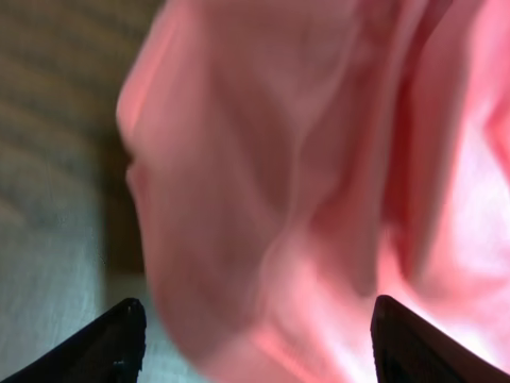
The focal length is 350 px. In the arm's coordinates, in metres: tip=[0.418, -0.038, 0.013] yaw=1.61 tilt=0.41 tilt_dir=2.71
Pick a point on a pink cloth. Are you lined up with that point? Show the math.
Pink cloth: at (356, 131)
Going straight down, the gripper lands at: (235, 283)
Offset right in the image ~ 0.042 m
Offset up in the image ~ 0.053 m
Image right, in the arm's axes = (cos(yaw), sin(yaw)) = (cos(1.61), sin(1.61)) = (-0.039, 0.999)
Image up, in the arm's axes = (-sin(yaw), cos(yaw)) = (-0.999, -0.039)
Move = offset right * image right + offset up * image up = 0.042 * (-0.039, 0.999) + 0.053 * (-0.999, -0.039) = (-0.055, 0.040) m
New position = tip + move = (0.418, -0.038) + (-0.055, 0.040) = (0.363, 0.002) m
Distance to move = sqrt((-0.055)**2 + 0.040**2) = 0.068 m
Lined up (within 0.02 m)? 0.068 >= 0.02, so no
